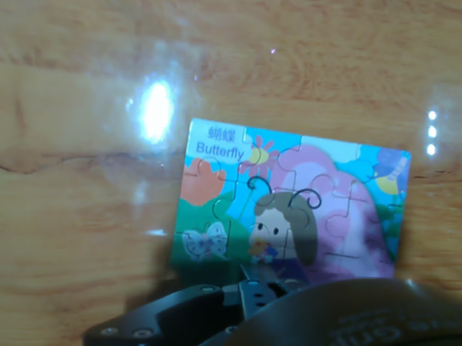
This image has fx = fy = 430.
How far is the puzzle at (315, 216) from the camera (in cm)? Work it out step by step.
Actual size ≈ 11.8 cm
Edge pixels: (180, 196), (400, 229)
Size in the image = √((400 - 180)² + (229 - 196)²) = 222 px
Distance = focal length · actual size / size in the image = 430 · 11.8 / 222 = 22.9 cm
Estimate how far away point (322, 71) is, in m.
0.233
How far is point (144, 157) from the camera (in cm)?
23.0
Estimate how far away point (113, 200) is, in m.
0.230
